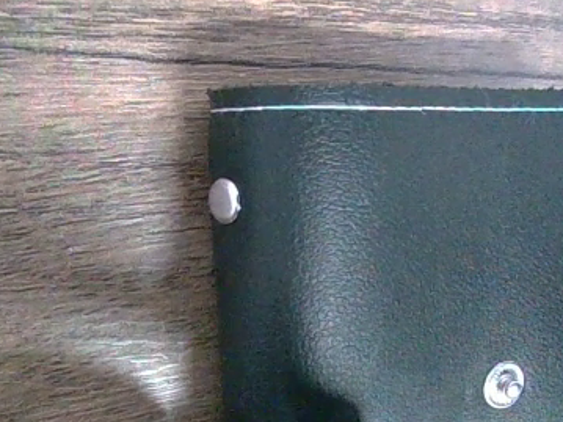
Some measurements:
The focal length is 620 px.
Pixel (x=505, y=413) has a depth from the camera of 0.110 m.
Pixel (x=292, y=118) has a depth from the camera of 0.085 m.
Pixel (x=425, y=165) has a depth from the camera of 0.096 m.
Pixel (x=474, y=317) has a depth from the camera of 0.104 m.
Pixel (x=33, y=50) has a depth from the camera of 0.084 m.
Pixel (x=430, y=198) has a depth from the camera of 0.097 m.
